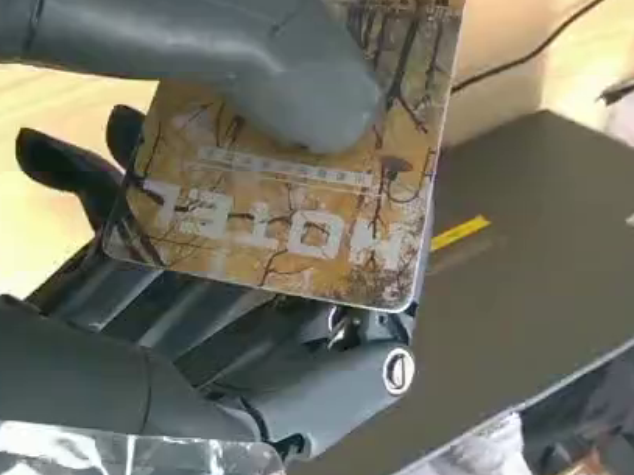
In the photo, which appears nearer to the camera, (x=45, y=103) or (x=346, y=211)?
(x=346, y=211)

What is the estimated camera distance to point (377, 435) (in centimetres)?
34.9

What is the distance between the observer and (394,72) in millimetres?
121

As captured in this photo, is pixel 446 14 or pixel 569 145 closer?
pixel 446 14

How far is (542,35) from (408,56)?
0.456 metres

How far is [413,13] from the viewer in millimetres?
124

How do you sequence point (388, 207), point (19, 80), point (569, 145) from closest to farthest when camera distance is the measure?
point (388, 207) < point (19, 80) < point (569, 145)

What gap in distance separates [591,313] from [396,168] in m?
0.301

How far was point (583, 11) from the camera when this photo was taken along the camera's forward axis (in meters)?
0.525

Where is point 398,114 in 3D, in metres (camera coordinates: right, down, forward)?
(0.015, -0.022, 0.119)

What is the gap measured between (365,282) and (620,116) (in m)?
0.623

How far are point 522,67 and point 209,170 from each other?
478mm

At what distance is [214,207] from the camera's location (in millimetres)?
122

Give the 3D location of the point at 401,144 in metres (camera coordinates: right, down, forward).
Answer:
(0.015, -0.017, 0.118)

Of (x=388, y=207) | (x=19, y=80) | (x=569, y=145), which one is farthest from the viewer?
(x=569, y=145)

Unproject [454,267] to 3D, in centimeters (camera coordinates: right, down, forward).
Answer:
(9.0, 1.9, 43.5)

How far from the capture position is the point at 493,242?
0.445 meters

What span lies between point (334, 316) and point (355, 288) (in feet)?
0.052

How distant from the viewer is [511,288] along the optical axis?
0.407 meters

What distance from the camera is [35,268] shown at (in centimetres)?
45.4

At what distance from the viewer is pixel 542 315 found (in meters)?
0.385

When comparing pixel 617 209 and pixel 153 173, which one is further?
pixel 617 209

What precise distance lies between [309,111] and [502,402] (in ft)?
0.930
